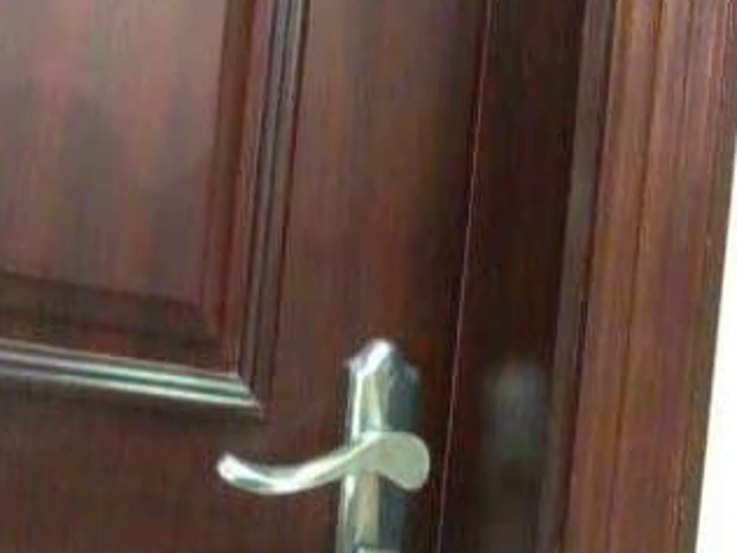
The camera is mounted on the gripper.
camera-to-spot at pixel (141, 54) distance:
42.2 centimeters.
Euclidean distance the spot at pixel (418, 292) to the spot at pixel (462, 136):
7.9 centimeters.
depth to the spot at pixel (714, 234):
40.5 centimeters.
